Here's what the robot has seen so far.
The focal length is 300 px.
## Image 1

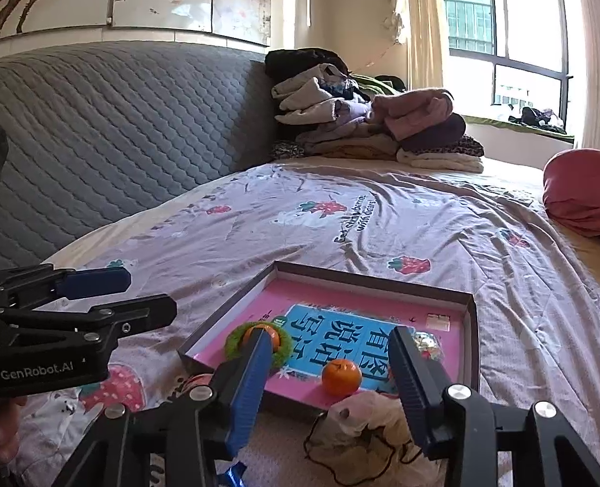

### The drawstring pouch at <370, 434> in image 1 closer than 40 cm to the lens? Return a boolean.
true

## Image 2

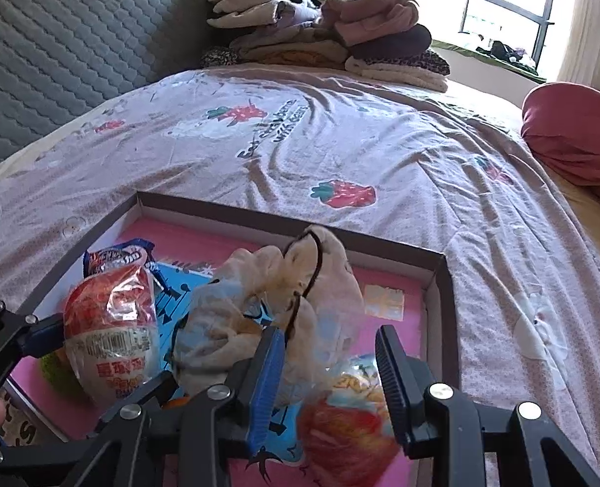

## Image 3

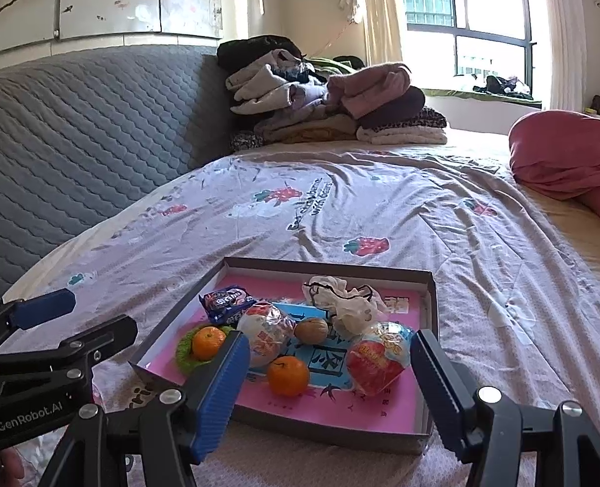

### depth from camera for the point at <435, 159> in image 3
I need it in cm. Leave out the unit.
80.7

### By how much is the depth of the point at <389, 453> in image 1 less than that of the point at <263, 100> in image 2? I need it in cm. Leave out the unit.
39.5

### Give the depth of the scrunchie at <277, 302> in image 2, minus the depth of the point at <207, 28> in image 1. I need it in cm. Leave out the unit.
-104.9

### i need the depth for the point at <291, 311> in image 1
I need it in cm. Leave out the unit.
40.0

